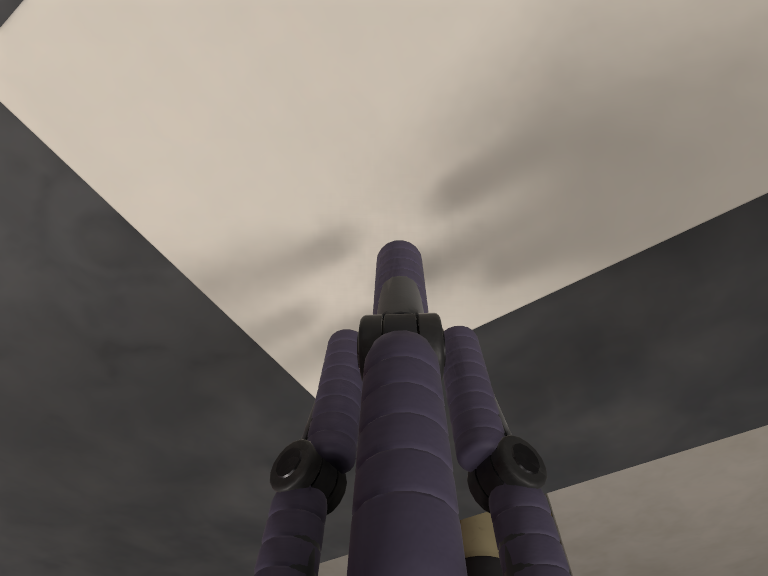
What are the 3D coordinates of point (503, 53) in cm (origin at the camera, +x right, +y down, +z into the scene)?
(3.6, -7.0, 12.6)

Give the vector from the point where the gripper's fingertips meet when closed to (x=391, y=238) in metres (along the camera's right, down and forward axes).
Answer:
(-0.003, -0.035, 0.029)

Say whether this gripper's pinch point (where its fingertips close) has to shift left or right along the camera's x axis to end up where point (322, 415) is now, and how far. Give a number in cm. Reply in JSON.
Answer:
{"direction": "left", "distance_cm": 2.3}

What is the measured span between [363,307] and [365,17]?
10.4 centimetres

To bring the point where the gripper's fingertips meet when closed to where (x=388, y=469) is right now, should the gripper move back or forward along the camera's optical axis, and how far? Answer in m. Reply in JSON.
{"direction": "back", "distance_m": 0.079}

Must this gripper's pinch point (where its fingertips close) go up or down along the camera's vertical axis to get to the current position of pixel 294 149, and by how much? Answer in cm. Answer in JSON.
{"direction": "up", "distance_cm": 6.3}

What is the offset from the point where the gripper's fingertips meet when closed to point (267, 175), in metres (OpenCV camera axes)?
(-0.047, -0.056, 0.016)

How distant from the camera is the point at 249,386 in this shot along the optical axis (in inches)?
8.57

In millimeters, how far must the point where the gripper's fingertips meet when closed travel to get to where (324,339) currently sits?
66

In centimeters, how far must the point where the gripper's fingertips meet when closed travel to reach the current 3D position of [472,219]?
5.5

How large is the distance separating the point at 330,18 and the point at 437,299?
0.11 meters

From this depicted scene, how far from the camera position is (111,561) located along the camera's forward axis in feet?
1.08

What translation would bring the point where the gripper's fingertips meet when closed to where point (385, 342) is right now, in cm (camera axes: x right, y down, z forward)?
(-0.5, -0.6, -5.8)

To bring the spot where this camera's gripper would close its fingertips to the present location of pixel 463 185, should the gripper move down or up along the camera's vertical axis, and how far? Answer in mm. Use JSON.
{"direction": "up", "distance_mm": 52}

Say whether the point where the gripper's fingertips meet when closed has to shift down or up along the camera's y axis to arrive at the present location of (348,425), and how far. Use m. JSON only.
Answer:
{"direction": "down", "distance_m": 0.021}

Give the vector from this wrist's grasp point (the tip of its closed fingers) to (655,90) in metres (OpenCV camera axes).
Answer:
(0.079, -0.078, -0.001)

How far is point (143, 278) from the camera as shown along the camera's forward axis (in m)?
0.18

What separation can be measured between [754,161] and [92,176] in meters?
0.23

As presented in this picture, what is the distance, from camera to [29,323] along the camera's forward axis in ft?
0.65

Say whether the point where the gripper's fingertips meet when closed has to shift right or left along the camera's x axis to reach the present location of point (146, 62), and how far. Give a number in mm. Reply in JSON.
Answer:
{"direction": "left", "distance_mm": 79}
